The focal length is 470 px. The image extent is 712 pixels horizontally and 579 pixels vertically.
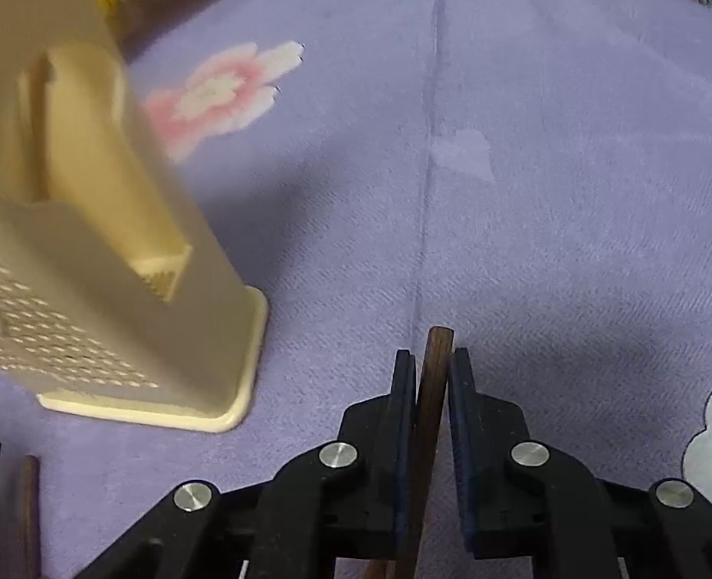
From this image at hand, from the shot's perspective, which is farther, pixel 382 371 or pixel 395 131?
pixel 395 131

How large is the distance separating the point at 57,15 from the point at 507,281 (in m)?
0.164

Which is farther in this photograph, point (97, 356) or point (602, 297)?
point (602, 297)

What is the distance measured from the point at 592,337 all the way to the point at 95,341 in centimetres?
15.3

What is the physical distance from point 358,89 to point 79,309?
21.6cm

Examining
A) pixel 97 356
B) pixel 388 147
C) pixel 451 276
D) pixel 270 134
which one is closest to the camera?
pixel 97 356

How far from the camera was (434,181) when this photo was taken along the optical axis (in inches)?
8.05

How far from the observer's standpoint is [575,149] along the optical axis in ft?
0.626

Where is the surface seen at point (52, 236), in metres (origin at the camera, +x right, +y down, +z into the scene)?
(-0.069, -0.010, 0.090)

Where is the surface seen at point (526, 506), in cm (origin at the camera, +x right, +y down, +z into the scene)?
(2.6, 3.6, 6.7)

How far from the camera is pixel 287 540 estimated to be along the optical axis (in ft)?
0.194

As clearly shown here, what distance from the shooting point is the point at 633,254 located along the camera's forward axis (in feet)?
0.505

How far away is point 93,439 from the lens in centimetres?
17.9

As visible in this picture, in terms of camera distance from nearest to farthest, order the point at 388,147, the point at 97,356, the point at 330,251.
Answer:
the point at 97,356, the point at 330,251, the point at 388,147

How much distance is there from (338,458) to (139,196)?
92 mm

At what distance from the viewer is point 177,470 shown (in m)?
0.161

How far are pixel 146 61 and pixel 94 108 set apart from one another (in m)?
0.384

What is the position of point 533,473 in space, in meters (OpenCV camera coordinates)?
(0.028, 0.031, 0.069)

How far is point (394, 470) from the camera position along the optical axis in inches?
3.02

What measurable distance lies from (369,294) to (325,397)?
44 mm

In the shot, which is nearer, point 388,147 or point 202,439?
point 202,439

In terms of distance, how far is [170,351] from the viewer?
13.5 centimetres

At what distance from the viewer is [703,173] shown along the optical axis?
0.528ft
